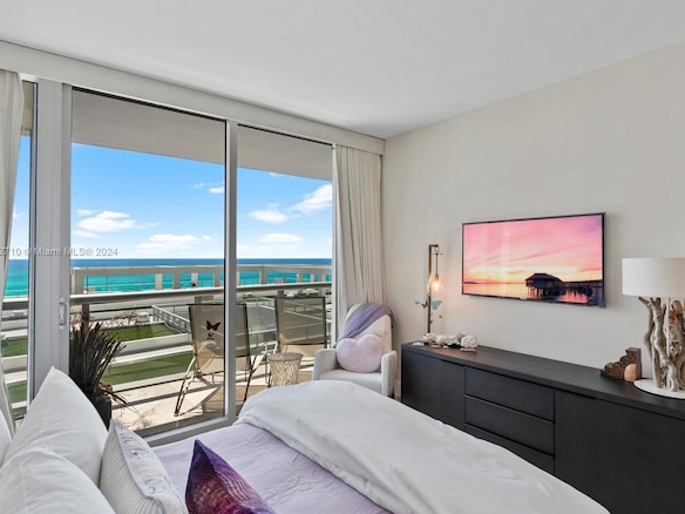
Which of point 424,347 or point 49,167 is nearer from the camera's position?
point 49,167

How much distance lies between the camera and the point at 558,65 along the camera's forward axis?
103 inches

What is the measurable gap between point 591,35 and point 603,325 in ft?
5.78

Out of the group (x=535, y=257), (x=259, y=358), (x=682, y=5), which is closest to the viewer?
(x=682, y=5)

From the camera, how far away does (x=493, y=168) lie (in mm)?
3302

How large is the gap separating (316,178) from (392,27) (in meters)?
2.04

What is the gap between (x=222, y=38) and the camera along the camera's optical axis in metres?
2.31

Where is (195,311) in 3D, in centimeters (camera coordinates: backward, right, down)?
(-332, -120, 44)

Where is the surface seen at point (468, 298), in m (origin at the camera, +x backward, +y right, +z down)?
(-3.48, 1.08, 0.35)

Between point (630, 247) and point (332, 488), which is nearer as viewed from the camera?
point (332, 488)

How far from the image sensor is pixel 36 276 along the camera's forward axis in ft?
8.23

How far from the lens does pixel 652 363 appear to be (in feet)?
7.40

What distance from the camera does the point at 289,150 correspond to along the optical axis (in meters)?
3.97

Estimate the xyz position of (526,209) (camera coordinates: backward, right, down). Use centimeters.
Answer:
(-308, 139, -36)

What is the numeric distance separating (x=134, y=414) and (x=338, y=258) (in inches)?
84.3

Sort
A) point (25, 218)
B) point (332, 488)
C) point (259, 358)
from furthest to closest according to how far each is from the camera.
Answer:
point (259, 358) > point (25, 218) > point (332, 488)

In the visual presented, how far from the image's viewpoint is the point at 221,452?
171 centimetres

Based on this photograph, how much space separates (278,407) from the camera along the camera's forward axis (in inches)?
75.1

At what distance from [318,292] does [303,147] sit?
1.46 metres

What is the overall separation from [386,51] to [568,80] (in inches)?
54.1

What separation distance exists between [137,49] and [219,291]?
70.6 inches

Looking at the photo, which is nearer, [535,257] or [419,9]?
[419,9]

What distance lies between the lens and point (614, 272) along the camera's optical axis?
103 inches
